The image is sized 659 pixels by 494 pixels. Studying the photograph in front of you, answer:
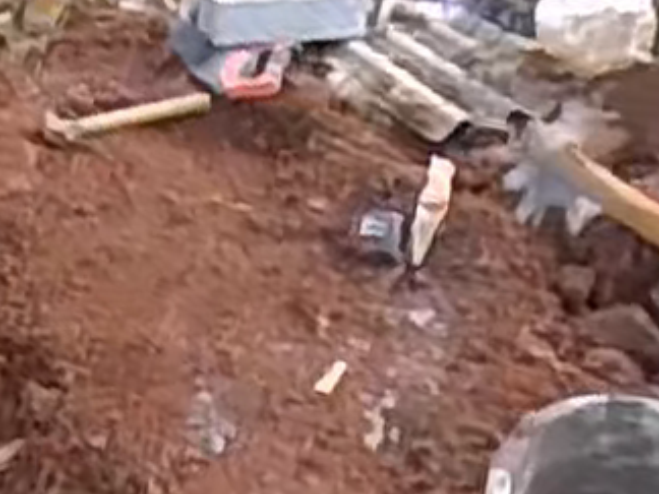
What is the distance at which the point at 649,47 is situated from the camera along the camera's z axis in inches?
84.21

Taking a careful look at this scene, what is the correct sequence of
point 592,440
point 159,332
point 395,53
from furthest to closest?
1. point 395,53
2. point 159,332
3. point 592,440

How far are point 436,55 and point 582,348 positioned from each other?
2.415 ft

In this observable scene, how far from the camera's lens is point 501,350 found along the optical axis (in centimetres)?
172.7

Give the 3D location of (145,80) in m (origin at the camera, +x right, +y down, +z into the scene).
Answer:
(-0.295, -0.268, 2.388)

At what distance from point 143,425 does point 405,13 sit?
3.448 ft

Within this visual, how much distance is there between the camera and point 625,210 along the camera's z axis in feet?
6.110

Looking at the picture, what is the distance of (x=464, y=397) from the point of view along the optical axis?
5.519ft

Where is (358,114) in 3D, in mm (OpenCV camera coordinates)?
(42, -191, 2174)

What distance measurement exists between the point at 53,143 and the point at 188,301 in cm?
45.2

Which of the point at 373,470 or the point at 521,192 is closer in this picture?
the point at 373,470

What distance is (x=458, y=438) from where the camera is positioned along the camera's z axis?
165.0cm

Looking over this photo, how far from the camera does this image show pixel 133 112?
7.325ft

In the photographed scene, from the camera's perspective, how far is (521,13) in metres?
2.442

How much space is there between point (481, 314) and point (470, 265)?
9.3 centimetres

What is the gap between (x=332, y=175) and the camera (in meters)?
2.039

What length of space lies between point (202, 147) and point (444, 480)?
0.738 m

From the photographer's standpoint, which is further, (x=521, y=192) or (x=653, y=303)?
(x=521, y=192)

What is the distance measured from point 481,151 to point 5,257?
648 millimetres

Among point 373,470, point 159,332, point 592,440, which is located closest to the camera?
point 592,440

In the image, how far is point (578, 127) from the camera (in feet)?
6.402

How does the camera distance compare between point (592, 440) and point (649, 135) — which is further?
point (649, 135)

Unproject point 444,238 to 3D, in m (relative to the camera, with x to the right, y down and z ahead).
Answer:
(0.141, -0.010, 1.877)
